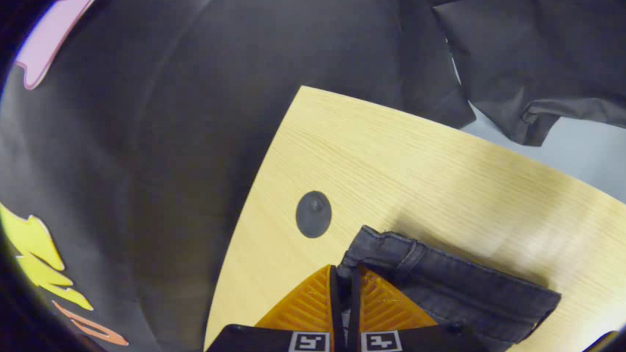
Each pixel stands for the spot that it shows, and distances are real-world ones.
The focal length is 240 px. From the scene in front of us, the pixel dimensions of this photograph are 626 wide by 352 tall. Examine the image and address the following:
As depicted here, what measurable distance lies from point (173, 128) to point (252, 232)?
0.691ft

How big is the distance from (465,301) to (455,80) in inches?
29.69

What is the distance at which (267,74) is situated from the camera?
312 millimetres

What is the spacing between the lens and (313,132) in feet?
0.969

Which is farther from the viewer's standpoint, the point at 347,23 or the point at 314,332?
the point at 347,23

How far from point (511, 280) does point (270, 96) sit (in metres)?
0.373

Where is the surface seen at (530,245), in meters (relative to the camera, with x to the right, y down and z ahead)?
(0.144, 0.056, 0.102)

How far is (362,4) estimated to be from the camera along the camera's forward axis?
0.928 ft

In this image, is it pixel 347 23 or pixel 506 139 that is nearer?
pixel 347 23

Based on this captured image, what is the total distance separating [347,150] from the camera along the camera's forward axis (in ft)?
0.812

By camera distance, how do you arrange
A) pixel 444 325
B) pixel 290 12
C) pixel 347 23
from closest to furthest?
pixel 444 325 → pixel 290 12 → pixel 347 23

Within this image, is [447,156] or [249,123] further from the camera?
[249,123]

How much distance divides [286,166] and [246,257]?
186 millimetres

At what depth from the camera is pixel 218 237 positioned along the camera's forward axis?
0.402 meters

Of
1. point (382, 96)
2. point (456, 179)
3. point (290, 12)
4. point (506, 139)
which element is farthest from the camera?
point (506, 139)

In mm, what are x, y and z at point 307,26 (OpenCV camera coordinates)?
(-16, -251, 286)

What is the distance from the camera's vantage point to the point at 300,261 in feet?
0.875

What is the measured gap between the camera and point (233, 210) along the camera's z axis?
39.7 centimetres

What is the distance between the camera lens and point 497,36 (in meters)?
0.376

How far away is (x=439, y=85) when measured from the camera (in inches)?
24.06

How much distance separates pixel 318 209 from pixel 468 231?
15.9 centimetres

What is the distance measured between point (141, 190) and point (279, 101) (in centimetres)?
26.0

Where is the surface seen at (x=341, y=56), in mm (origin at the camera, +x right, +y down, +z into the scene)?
(41, -220, 337)
